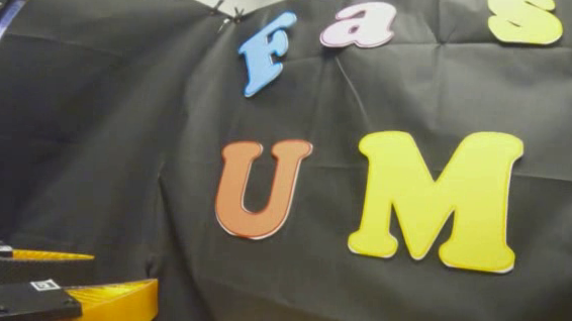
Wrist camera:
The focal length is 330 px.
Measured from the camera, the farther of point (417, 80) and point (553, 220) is point (417, 80).
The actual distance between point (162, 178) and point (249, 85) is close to 57.0 centimetres.
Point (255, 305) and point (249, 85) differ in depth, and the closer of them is point (255, 305).
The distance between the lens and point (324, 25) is 119.0 centimetres.
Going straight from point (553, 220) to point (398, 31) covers 80.6 centimetres.
